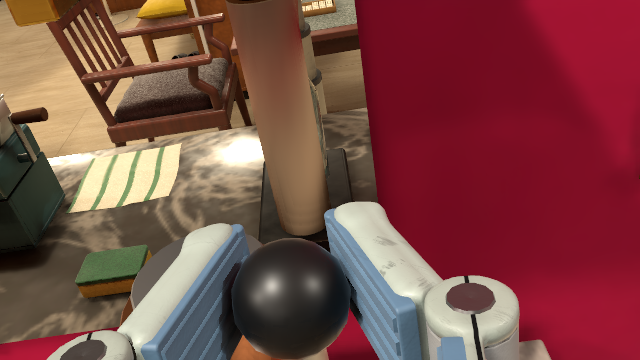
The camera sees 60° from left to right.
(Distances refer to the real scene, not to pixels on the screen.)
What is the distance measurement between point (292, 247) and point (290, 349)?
20mm

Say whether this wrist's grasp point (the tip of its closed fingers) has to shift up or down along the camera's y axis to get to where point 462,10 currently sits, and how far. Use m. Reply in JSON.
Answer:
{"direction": "up", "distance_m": 0.154}

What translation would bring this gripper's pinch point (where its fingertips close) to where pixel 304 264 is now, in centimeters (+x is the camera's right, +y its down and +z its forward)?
(0.3, -0.5, -1.5)

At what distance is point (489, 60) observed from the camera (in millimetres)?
455

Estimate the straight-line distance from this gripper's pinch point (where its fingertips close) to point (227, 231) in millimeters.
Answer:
18

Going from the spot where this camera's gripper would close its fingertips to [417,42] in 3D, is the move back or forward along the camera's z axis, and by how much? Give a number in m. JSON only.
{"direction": "forward", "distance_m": 0.318}

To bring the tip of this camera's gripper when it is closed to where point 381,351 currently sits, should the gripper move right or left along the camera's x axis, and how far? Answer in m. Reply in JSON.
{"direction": "right", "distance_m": 0.018}

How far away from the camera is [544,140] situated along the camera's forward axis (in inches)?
19.72

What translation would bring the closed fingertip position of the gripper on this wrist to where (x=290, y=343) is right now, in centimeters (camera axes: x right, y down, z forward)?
(0.1, 1.0, -1.7)

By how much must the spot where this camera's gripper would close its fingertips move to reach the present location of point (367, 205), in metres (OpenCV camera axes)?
(0.017, -0.016, 0.000)

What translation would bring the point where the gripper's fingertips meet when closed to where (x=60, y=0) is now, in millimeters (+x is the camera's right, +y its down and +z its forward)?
(-109, -102, 121)

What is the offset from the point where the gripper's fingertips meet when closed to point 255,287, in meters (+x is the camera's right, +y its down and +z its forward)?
(-0.006, -0.001, -0.016)

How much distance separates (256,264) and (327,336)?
0.80 inches

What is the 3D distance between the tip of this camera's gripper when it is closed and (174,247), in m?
0.141

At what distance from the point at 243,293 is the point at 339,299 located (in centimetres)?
1.9

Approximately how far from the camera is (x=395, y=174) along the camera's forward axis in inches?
20.24

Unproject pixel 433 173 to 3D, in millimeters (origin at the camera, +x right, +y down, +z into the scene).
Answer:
(106, -6, 515)

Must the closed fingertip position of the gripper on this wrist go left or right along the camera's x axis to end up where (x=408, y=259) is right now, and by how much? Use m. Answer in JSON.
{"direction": "right", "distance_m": 0.023}

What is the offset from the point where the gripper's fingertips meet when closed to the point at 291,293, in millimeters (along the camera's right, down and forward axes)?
(1, 0, -18)

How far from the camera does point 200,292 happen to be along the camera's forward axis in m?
0.108
